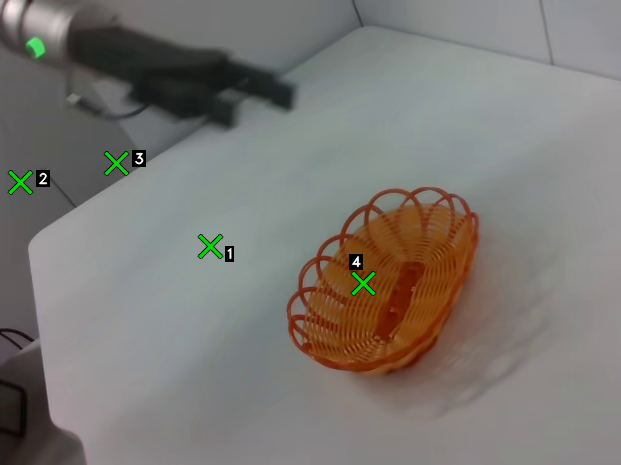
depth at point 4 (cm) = 47.3
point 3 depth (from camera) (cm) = 122.9
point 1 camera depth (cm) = 63.1
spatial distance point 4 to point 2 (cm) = 94.6
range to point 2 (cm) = 117.1
